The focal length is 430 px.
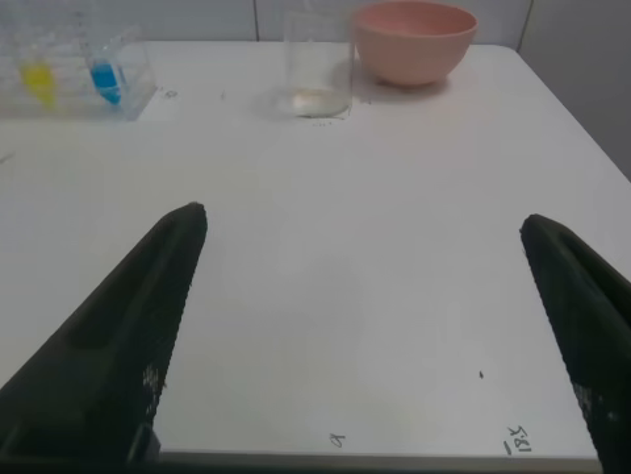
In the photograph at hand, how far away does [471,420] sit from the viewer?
0.217 m

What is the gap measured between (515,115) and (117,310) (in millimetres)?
494

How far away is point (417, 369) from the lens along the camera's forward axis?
24.0 centimetres

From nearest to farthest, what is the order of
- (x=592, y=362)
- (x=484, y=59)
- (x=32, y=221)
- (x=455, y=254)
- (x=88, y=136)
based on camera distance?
(x=592, y=362) → (x=455, y=254) → (x=32, y=221) → (x=88, y=136) → (x=484, y=59)

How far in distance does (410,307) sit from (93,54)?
401mm

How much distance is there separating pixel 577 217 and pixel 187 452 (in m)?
0.328

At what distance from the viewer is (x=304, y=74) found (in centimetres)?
45.5

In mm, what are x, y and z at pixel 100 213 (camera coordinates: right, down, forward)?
(-175, -19, 352)

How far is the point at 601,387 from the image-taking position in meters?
0.082

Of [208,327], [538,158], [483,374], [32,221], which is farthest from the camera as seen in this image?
[538,158]

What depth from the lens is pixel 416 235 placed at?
1.069 feet

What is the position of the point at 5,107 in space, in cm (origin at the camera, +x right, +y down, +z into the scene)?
(-35.0, -14.7, 49.1)

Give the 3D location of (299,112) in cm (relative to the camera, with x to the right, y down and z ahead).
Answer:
(-1.8, -13.8, 47.8)

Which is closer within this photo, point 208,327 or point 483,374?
point 483,374

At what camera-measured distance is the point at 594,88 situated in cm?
68.6

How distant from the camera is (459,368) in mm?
240

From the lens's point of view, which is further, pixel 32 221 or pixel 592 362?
pixel 32 221

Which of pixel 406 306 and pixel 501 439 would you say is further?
pixel 406 306

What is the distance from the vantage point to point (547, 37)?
24.93 inches

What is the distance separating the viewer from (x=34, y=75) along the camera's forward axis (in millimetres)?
453

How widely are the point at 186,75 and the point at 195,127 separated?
0.145 m

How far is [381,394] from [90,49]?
0.430 m

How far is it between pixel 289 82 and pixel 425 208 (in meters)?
0.232
